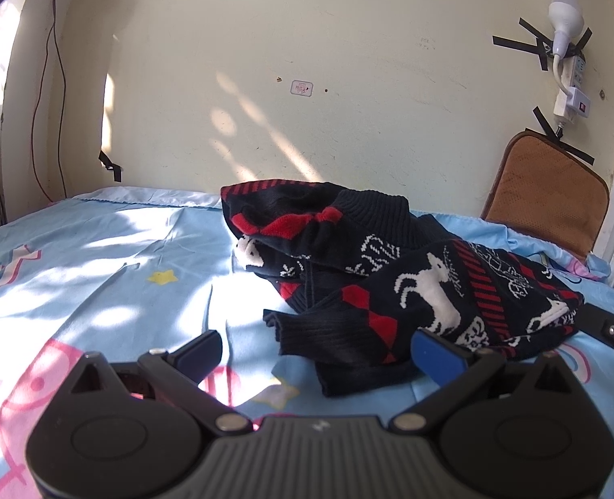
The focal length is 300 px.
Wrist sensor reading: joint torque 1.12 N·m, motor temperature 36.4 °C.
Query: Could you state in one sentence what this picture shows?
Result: The picture shows a black, red and white knitted garment lying on a light-blue printed sheet, with a robotic gripper in the foreground.
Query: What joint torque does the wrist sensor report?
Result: The reported joint torque is 1.12 N·m.
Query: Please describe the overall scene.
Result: A dark knitted garment with red and white patterns lies crumpled on a light-blue printed sheet, with a pale wall behind it. A brown panel with a dark edge leans near the wall on the right, below a white electrical fitting and strips of black tape. Patches of bright light fall on the wall and the sheet, and black gripper fingers are visible in the foreground.
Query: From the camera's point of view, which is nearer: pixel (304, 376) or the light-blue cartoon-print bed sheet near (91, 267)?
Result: pixel (304, 376)
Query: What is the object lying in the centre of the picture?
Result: It is a dark knitted garment with red and white patterns.
